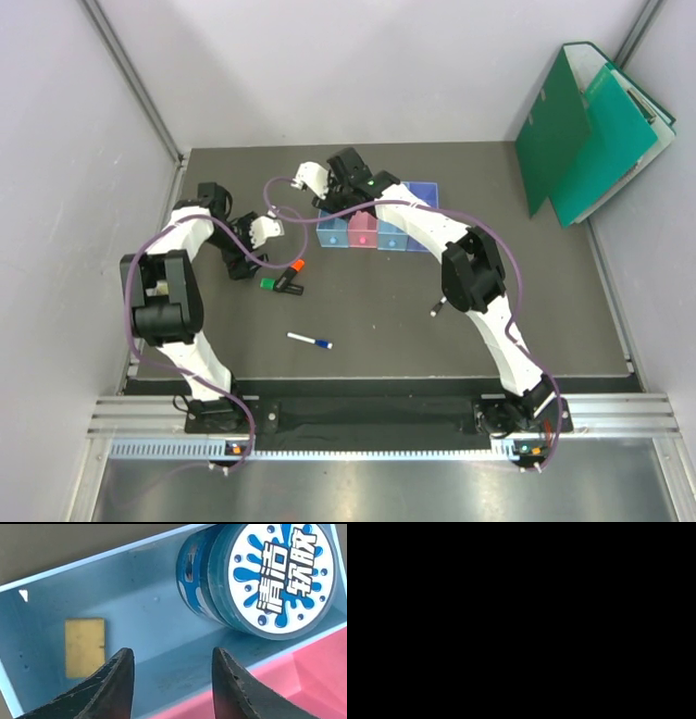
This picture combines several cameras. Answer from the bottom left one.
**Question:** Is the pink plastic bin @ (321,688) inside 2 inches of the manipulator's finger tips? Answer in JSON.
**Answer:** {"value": false}

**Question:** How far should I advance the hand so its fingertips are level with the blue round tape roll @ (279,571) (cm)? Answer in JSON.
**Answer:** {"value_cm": 4.2}

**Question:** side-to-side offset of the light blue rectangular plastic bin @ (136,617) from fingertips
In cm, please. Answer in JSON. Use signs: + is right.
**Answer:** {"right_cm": -2.3}

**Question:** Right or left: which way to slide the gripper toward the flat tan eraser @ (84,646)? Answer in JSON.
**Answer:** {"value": "left"}

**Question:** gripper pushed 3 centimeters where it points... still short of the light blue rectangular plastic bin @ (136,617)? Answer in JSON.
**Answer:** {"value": true}

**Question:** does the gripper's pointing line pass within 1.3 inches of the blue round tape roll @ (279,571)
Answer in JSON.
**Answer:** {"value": false}

